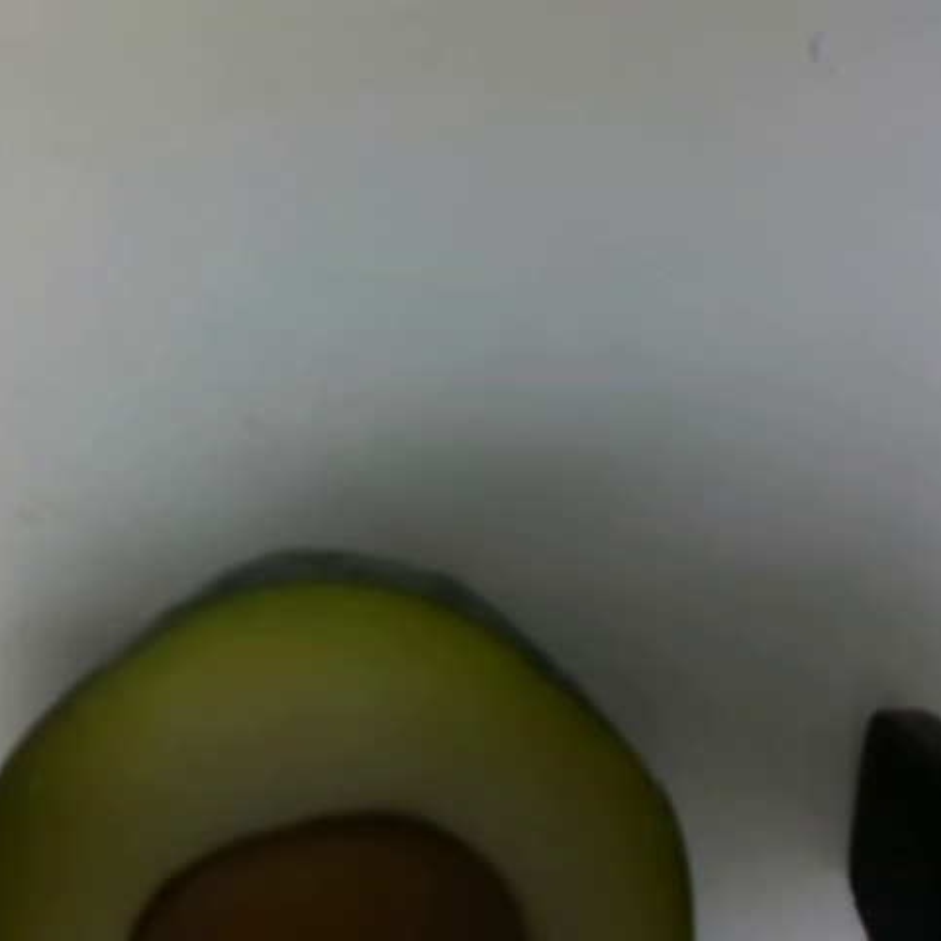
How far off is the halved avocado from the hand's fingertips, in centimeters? Around 3.3 cm
